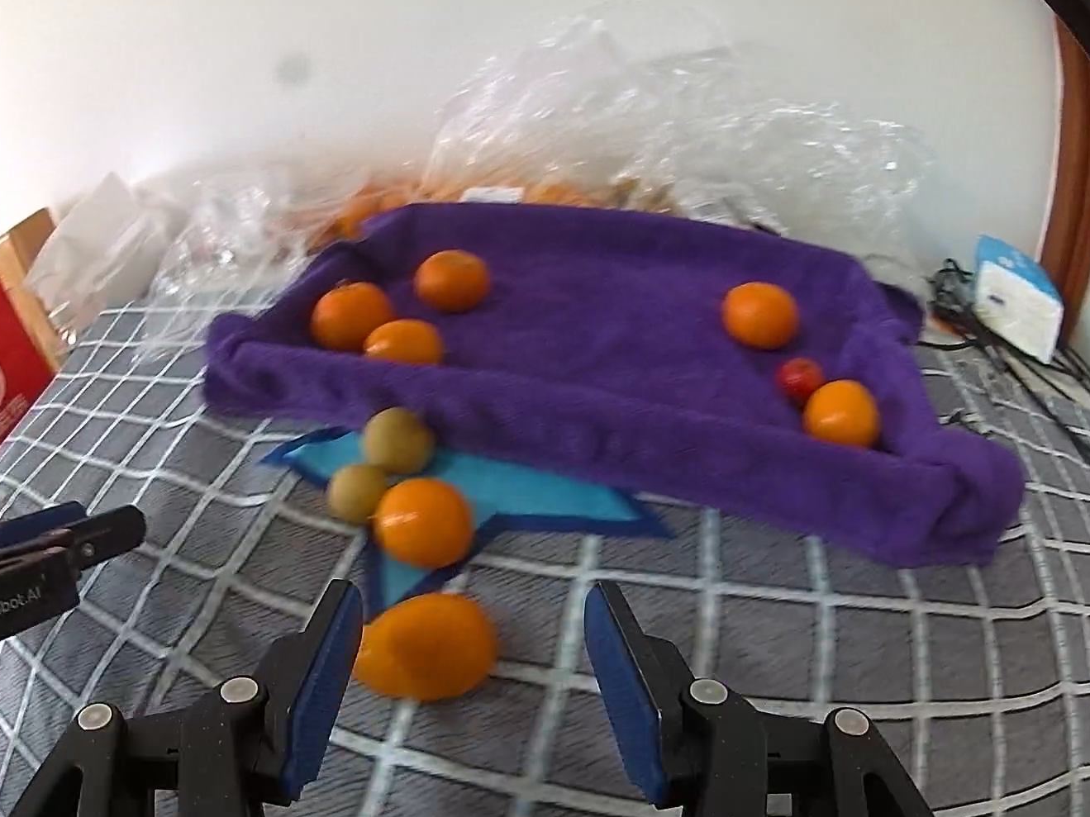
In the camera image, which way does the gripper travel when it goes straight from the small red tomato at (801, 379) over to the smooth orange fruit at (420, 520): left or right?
Left.
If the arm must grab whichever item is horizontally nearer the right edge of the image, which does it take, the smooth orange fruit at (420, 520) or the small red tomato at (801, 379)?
The small red tomato.
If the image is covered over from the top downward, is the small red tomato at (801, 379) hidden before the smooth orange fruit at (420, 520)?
Yes.
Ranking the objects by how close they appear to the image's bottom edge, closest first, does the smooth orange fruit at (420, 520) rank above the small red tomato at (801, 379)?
Yes.
